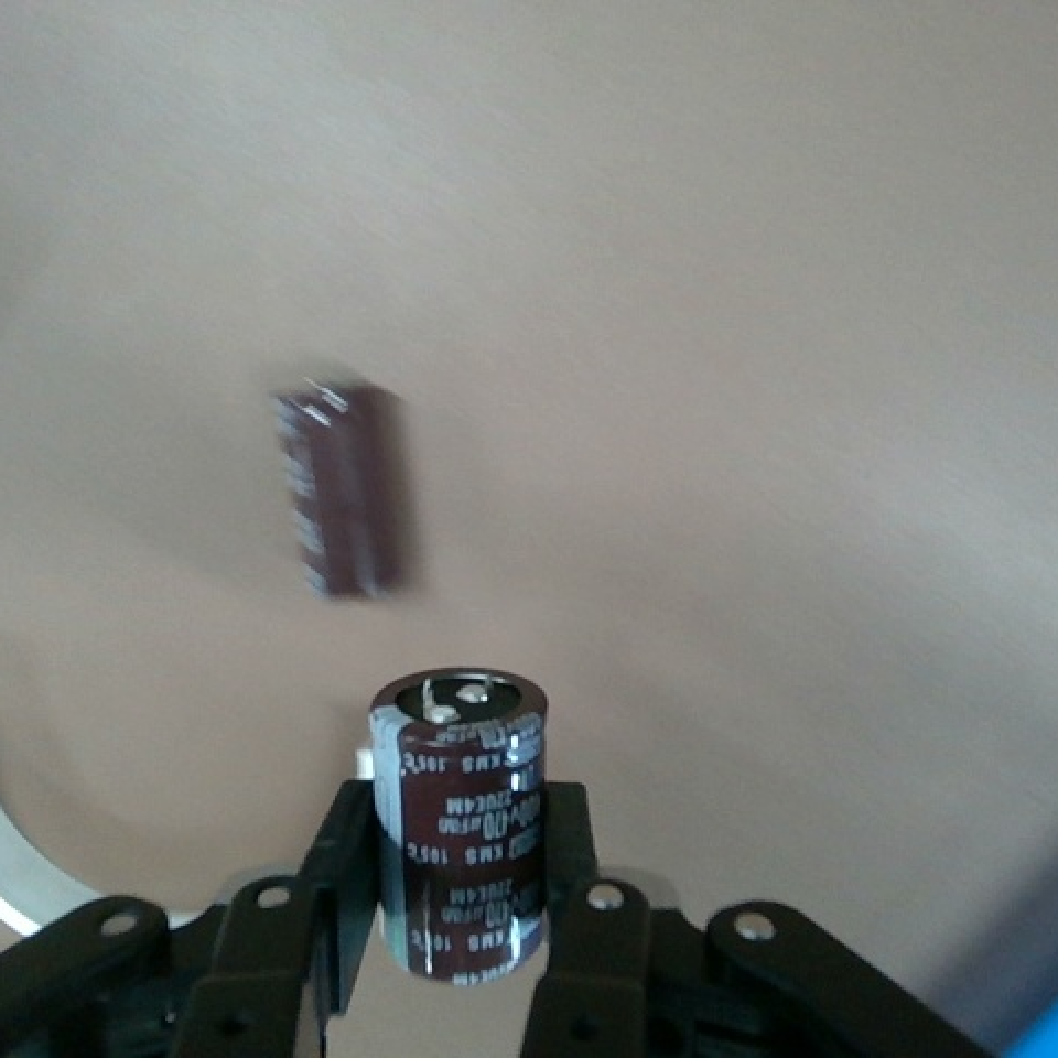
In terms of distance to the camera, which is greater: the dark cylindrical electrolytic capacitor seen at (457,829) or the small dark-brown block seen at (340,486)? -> small dark-brown block
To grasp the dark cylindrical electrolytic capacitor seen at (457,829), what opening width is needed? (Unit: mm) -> 28
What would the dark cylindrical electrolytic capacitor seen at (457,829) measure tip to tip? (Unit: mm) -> 54
